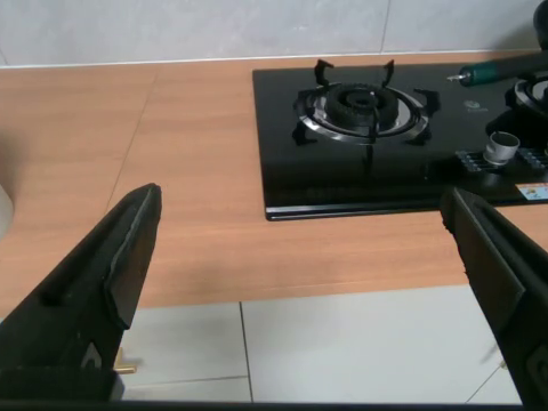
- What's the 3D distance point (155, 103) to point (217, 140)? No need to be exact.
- 17 cm
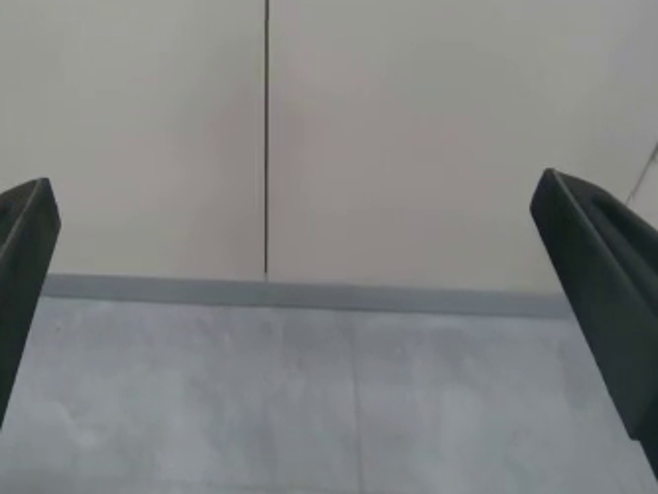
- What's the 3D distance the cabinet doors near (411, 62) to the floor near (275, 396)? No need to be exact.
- 50 cm
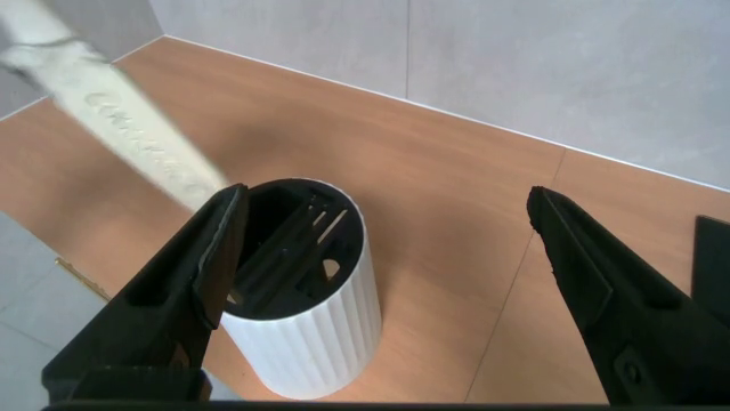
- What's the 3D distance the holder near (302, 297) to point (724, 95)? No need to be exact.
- 62 cm
